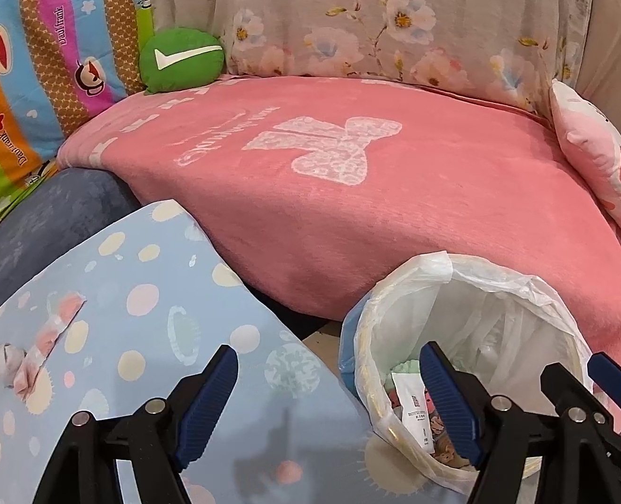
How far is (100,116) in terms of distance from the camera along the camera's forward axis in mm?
743

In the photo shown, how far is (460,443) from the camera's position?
6.5 centimetres

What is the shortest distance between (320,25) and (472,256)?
2.858 ft

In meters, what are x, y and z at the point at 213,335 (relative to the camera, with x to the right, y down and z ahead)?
(-0.094, 0.080, 0.260)

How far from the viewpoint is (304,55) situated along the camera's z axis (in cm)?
84.1

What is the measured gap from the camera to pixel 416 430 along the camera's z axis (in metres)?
0.270

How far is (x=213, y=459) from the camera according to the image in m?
0.175

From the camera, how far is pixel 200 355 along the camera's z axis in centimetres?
24.5

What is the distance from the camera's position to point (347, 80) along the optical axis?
801 millimetres

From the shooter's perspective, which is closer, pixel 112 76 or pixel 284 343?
pixel 284 343

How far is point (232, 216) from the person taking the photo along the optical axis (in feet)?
1.409

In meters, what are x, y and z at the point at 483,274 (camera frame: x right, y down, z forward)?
(0.188, 0.023, 0.276)

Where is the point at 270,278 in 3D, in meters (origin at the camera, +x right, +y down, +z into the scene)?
(-0.066, 0.043, 0.473)

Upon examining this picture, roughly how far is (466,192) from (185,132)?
54.3cm

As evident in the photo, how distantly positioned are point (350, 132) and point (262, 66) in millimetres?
717

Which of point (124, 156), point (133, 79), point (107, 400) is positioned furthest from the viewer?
point (133, 79)

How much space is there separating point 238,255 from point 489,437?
46.0 cm

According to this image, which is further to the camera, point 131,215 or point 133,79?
point 133,79

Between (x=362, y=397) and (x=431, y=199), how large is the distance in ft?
0.833

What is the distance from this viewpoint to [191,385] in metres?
0.085

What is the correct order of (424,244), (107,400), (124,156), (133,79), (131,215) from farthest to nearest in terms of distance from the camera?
(133,79) > (124,156) > (131,215) > (424,244) > (107,400)

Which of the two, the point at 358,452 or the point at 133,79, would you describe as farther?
the point at 133,79

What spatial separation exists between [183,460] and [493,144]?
2.080 feet
